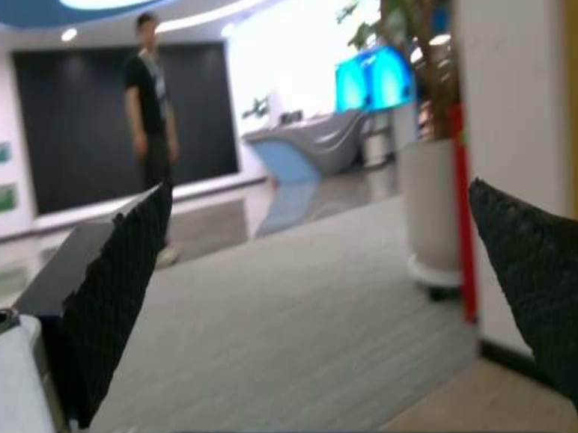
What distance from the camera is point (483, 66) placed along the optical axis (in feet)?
3.321

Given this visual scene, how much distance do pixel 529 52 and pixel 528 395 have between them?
2.251ft

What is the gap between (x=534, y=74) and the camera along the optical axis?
2.943ft

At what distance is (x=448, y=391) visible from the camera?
41.91 inches

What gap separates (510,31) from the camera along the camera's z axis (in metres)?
0.928

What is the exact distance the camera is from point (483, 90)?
1.025 m

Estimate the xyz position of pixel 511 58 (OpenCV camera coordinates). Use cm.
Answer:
(58.9, -31.4, 93.8)

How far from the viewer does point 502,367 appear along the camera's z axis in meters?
1.114

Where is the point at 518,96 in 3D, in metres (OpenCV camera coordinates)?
(0.606, -0.239, 0.940)

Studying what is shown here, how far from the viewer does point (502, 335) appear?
1106 millimetres

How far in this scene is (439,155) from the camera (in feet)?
4.885

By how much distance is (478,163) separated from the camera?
3.542 feet

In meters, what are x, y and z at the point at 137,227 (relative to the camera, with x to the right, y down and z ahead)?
(-0.040, 0.002, 0.097)
